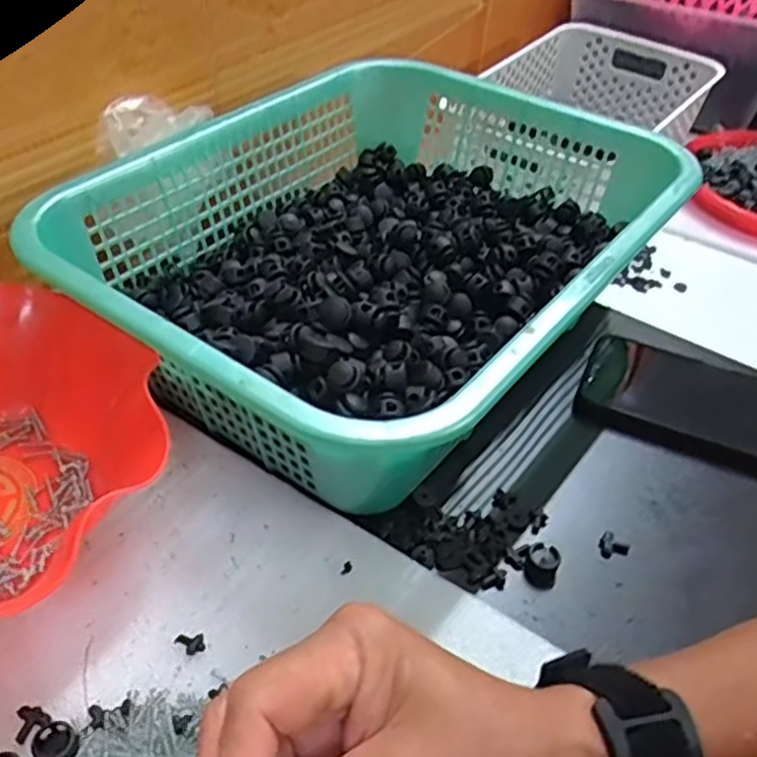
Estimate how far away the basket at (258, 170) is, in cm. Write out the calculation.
Opposite edges: (646, 129), (305, 491)
True span ~ 32.4 cm
Apparent span = sqrt((646 - 305)**2 + (491 - 129)**2) = 497 px
Focal length ~ 730 px
Depth = focal length * true span / apparent span = 730 * 32.4 / 497 = 47.6 cm
